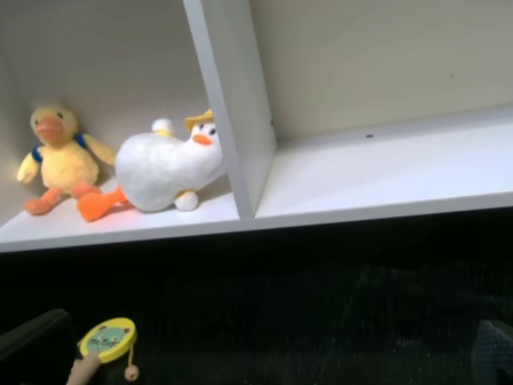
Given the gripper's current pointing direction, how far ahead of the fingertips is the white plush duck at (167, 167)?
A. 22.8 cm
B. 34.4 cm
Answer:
A
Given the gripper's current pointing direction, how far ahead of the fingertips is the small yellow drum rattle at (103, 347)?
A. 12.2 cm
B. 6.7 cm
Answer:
A
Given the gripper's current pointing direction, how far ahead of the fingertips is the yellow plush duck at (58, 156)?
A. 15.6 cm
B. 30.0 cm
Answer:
B
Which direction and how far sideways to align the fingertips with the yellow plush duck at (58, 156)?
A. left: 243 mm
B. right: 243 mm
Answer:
A
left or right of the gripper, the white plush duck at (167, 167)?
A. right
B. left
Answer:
B
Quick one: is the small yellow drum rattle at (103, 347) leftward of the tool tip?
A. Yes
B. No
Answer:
A
